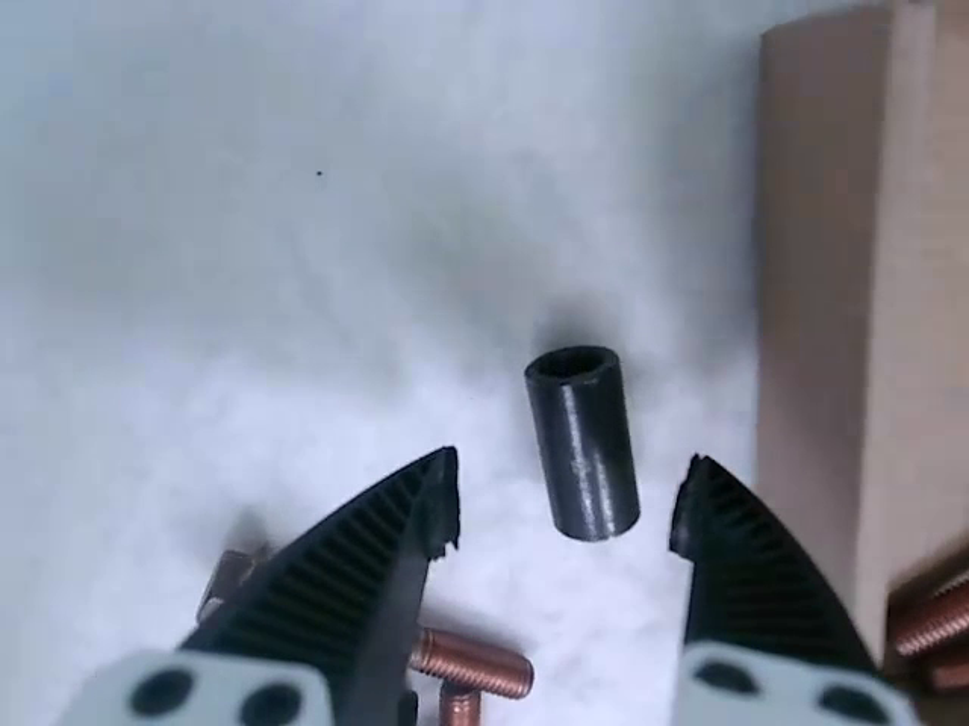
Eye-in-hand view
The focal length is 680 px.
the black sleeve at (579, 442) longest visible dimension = 4cm
